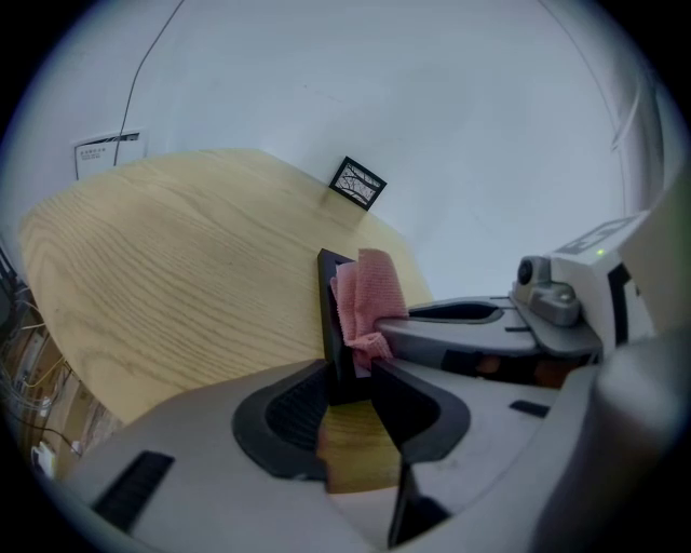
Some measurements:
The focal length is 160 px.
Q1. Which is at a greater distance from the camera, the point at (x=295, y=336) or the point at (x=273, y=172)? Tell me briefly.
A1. It's the point at (x=273, y=172).

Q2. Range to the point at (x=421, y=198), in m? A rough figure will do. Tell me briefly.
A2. Approximately 0.47m.

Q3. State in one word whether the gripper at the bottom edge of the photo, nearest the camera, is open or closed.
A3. Closed

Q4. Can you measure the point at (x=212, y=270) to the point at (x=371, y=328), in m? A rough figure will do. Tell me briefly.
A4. It comes to 0.13m.

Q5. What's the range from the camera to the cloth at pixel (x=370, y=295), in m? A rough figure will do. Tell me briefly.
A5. The cloth at pixel (x=370, y=295) sits about 0.12m away.

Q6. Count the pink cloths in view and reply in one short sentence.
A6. There is one pink cloth.

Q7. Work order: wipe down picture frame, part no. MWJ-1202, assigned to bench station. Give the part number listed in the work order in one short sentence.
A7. The part number is MWJ-1202.

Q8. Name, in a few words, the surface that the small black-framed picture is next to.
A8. The light wooden tabletop

